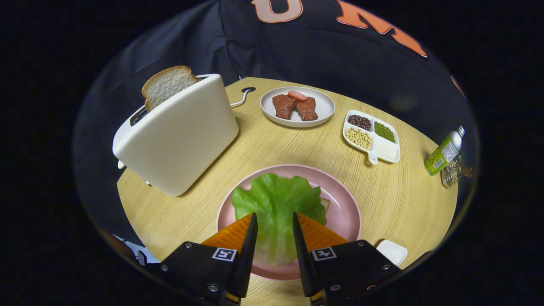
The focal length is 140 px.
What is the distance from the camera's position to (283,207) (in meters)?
0.158

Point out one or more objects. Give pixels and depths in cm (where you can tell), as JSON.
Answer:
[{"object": "white toaster", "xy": [178, 136], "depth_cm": 16.1}, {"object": "small white dish", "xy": [393, 251]}, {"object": "pink plate", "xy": [344, 208], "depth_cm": 18.3}]

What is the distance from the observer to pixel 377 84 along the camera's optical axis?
1.202 ft

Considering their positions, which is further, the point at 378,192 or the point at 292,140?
the point at 292,140

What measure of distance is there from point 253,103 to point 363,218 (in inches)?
17.69

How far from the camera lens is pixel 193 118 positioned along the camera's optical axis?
0.170m

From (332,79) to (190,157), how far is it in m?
0.641

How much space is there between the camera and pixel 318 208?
0.161m

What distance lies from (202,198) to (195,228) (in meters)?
0.066

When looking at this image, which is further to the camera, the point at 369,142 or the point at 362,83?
the point at 362,83

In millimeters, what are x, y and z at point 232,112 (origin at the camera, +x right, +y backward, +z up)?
(-87, -253, 105)

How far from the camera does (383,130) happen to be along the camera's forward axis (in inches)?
11.43

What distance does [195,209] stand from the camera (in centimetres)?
20.8

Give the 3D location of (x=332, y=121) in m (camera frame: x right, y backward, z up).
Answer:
(0.147, -0.335, 0.112)

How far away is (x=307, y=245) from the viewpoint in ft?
0.258

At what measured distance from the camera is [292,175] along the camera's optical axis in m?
0.227

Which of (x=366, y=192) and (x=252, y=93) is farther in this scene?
(x=252, y=93)

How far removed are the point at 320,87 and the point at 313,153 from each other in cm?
51.4
